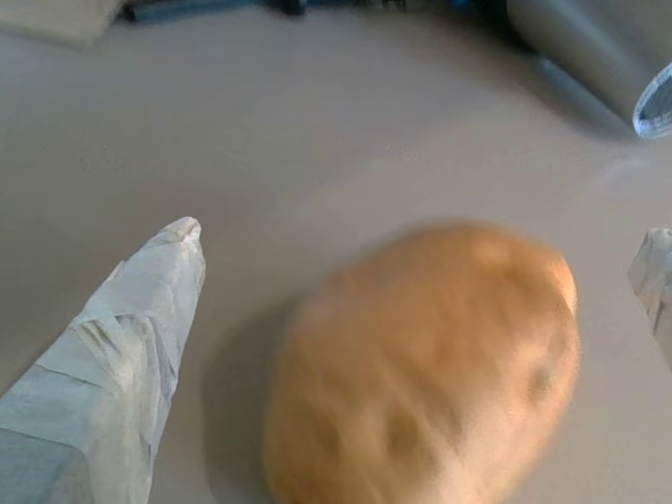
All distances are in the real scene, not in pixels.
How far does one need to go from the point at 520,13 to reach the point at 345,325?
25.0cm

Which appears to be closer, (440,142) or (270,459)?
(270,459)

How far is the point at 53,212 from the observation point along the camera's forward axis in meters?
0.23

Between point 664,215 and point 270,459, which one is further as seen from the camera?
point 664,215

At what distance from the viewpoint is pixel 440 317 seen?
154 mm

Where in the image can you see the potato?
(426, 385)

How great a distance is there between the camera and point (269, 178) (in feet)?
0.85

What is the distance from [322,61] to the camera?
32.6cm

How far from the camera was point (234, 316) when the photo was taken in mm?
203

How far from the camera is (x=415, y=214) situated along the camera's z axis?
24.9cm

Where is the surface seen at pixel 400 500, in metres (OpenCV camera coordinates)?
(0.014, 0.055, 0.128)

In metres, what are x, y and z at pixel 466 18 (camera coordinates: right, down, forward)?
(0.084, -0.149, 0.380)

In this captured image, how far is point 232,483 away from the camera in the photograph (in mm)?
160

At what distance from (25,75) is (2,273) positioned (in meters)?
0.13

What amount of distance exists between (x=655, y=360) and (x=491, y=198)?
0.318 feet

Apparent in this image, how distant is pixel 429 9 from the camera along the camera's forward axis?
379 millimetres

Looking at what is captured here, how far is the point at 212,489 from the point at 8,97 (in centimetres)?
21.2

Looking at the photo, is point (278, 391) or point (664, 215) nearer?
point (278, 391)
